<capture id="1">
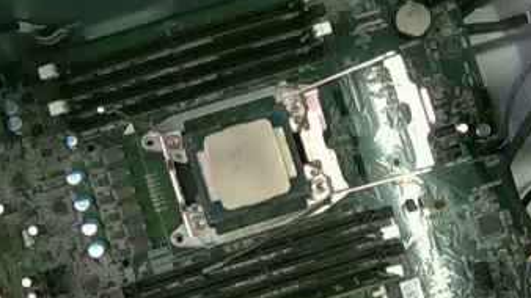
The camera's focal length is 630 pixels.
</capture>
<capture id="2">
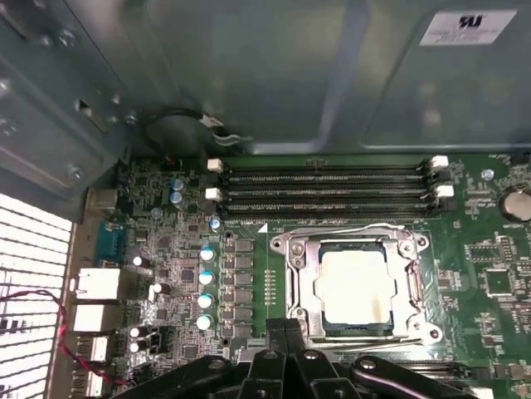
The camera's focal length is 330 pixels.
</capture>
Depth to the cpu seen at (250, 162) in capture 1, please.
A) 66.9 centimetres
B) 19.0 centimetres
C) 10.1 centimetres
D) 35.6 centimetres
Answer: D) 35.6 centimetres
